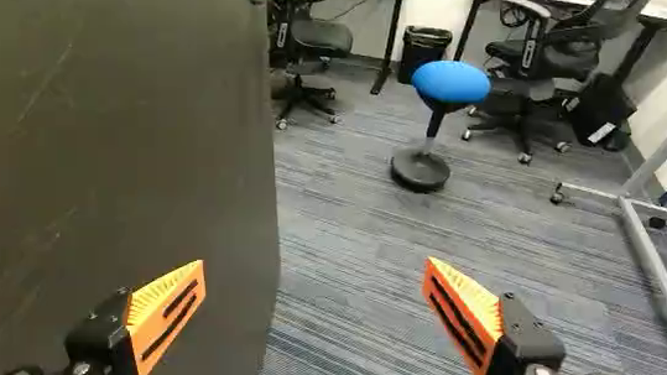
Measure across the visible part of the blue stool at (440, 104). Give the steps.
Actual size ≈ 62.5 cm
Edge pixels: (402, 184), (461, 62)
Size in the image = √((461 - 402)² + (184 - 62)²) = 136 px
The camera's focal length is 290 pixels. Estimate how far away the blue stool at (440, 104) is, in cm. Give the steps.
Distance from the camera = focal length · actual size / size in the image = 290 · 62.5 / 136 = 133.3 cm
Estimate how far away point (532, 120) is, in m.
2.211
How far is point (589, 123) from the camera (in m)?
2.022
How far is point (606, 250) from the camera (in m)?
1.336
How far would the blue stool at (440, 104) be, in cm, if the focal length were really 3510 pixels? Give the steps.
Distance from the camera = focal length · actual size / size in the image = 3510 · 62.5 / 136 = 1613.1 cm
